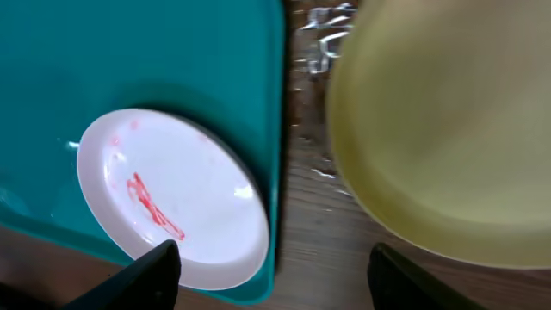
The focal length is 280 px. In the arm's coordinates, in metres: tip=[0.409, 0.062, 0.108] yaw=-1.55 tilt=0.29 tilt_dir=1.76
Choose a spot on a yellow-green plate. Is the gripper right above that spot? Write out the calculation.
Yellow-green plate: at (448, 129)
Spot straight below the gripper: (321, 131)
Error right in the picture ≈ 0.076 m
Error up in the picture ≈ 0.011 m
Picture right, in the arm's axes = (cos(yaw), sin(yaw)) = (cos(-1.55), sin(-1.55)) = (0.021, -1.000)
Picture up, in the arm's axes = (-sin(yaw), cos(yaw)) = (1.000, 0.021)
Move = error right · picture right + error up · picture up = 0.076 · (0.021, -1.000) + 0.011 · (1.000, 0.021) = (0.013, -0.076) m
Target = tip + move = (0.409, 0.062) + (0.013, -0.076) = (0.422, -0.014) m
Length of the move = √(0.013² + (-0.076)²) = 0.077 m
Lined up (within 0.02 m)? 0.077 ≥ 0.02, so no
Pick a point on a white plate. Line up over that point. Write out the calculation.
White plate: at (172, 198)
Spot straight below the gripper: (321, 131)
Error right in the picture ≈ -0.133 m
Error up in the picture ≈ -0.084 m
Picture right, in the arm's axes = (cos(yaw), sin(yaw)) = (cos(-1.55), sin(-1.55)) = (0.021, -1.000)
Picture up, in the arm's axes = (-sin(yaw), cos(yaw)) = (1.000, 0.021)
Move = error right · picture right + error up · picture up = -0.133 · (0.021, -1.000) + (-0.084) · (1.000, 0.021) = (-0.087, 0.131) m
Target = tip + move = (0.409, 0.062) + (-0.087, 0.131) = (0.322, 0.193) m
Length of the move = √((-0.087)² + 0.131²) = 0.157 m
Lined up before moving (within 0.02 m)? 0.157 ≥ 0.02, so no
